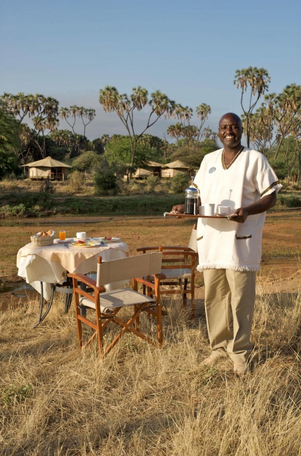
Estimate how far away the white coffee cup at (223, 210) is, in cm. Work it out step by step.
Edges: (216, 209), (231, 211)
True size ≈ 9.9 cm
Size in the image = √((231 - 216)² + (211 - 209)²) = 15 px
Focal length ≈ 470 px
Distance from the camera = focal length × true size / size in the image = 470 × 9.9 / 15 = 310.2 cm
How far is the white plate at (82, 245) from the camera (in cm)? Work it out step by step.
Edges: (68, 244), (100, 244)
True size ≈ 33.9 cm
Size in the image = 100 - 68 = 32 px
Distance from the camera = focal length × true size / size in the image = 470 × 33.9 / 32 = 497.9 cm
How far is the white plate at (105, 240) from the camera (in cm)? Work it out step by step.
Edges: (90, 240), (120, 239)
True size ≈ 34.4 cm
Size in the image = √((120 - 90)² + (240 - 239)²) = 30 px
Distance from the camera = focal length × true size / size in the image = 470 × 34.4 / 30 = 538.9 cm
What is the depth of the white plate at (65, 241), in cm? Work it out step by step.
Edges: (53, 241), (73, 240)
True size ≈ 22.7 cm
Size in the image = √((73 - 53)² + (241 - 240)²) = 20 px
Distance from the camera = focal length × true size / size in the image = 470 × 22.7 / 20 = 533.5 cm
